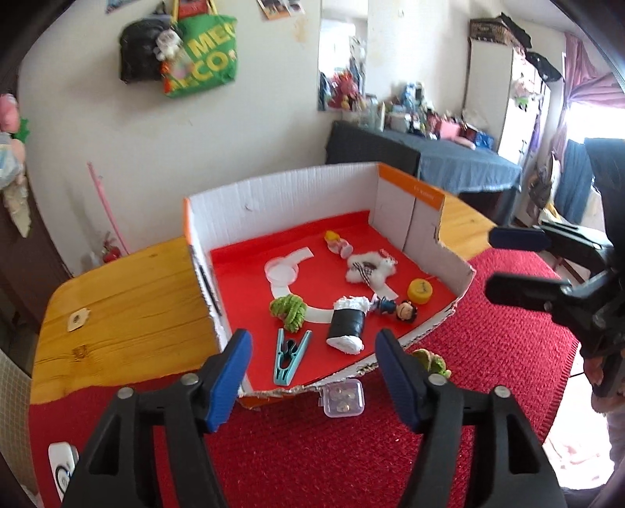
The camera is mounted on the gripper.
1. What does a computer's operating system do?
It manages the computer's hardware and lets other programs run on it.
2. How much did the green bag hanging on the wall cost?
Can't tell from the photo.
3. Give me the direct distance from the black-and-white plush roll at x=348, y=322 to the yellow cap at x=420, y=291. Measure in cm. Return JSON.
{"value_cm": 10.2}
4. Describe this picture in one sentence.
Black gripper jaws with blue tips reach toward an open, red-lined cardboard box of small items on a wooden table partly covered by a red cloth, in a room with a mirror and a green bag on the wall.
5. What is the true 3D distance from the red knitted mat at x=488, y=352 to the wooden table at x=117, y=297, in cm? Return JSON.
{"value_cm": 50.5}
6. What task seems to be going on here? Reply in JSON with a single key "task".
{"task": "handling small objects in and around an open cardboard box with grippers"}
7. What is the depth value of the spot at x=371, y=270, in cm? Return JSON.
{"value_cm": 28.7}
